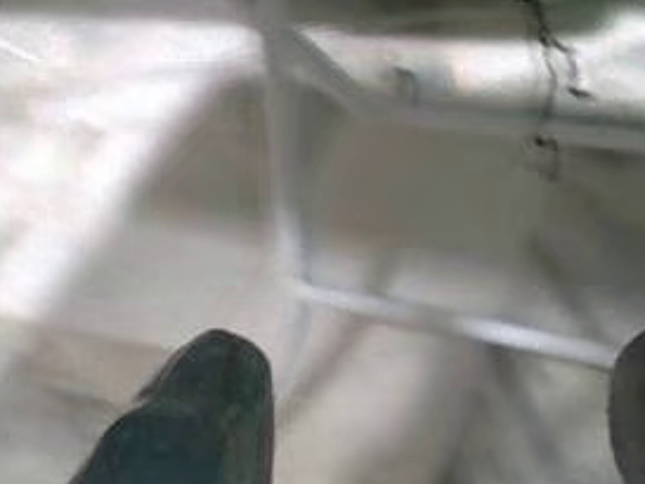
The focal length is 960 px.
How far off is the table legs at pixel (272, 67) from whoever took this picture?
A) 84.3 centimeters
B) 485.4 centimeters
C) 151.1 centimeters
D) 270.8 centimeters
A)
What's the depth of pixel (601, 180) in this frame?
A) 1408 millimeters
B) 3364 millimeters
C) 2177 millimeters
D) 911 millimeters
D)
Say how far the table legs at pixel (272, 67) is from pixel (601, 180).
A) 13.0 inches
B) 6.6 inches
A)
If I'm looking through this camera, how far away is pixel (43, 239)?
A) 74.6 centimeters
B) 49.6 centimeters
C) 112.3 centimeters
C)
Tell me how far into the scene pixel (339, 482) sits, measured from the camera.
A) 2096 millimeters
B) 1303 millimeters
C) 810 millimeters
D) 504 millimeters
C)
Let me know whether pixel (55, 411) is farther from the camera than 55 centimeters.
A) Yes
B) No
A)
